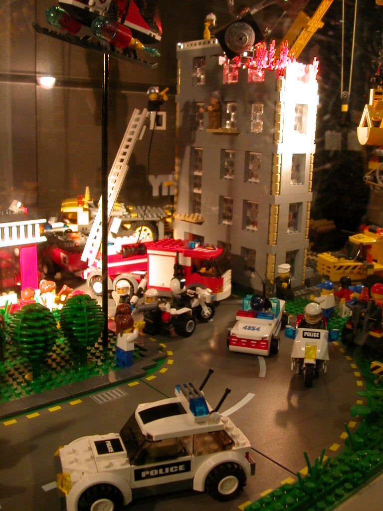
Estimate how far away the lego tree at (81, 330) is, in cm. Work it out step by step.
Opposite edges: (81, 294), (81, 366)
Physical size ≈ 5.6 cm
Size in pixels = 366 - 294 = 72 px
Focal length ≈ 550 px
Distance from the camera = focal length · physical size / size in pixels = 550 · 5.6 / 72 = 42.8 cm
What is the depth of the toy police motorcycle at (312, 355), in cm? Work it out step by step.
Opposite edges: (309, 327), (309, 388)
Physical size ≈ 4.8 cm
Size in pixels = 388 - 327 = 61 px
Distance from the camera = focal length · physical size / size in pixels = 550 · 4.8 / 61 = 43.3 cm
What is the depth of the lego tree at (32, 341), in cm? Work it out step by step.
Opposite edges: (8, 318), (40, 373)
Physical size ≈ 4.6 cm
Size in pixels = √((40 - 8)² + (373 - 318)²) = 64 px
Distance from the camera = focal length · physical size / size in pixels = 550 · 4.6 / 64 = 39.5 cm
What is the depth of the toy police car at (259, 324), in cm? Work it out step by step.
Opposite edges: (260, 296), (249, 354)
Physical size ≈ 5.5 cm
Size in pixels = √((260 - 249)² + (354 - 296)²) = 59 px
Distance from the camera = focal length · physical size / size in pixels = 550 · 5.5 / 59 = 51.3 cm
